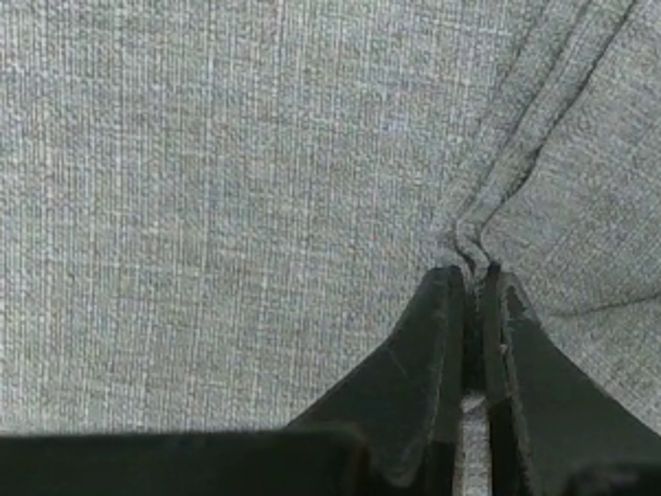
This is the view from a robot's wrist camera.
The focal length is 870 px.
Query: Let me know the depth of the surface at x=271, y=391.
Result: It's roughly 17.2 cm from the lens.
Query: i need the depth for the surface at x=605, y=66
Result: Estimated at 13.6 cm.
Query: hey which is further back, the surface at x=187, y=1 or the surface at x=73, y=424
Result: The farther one is the surface at x=73, y=424.
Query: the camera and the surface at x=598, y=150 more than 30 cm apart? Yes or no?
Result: No
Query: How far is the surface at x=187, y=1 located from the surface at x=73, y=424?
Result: It's about 8.5 cm.
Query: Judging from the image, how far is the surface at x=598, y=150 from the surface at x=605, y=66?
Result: I get 1.4 cm.
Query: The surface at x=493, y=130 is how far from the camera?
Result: It's 14.5 cm away.
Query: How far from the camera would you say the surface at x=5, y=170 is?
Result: Estimated at 16.0 cm.
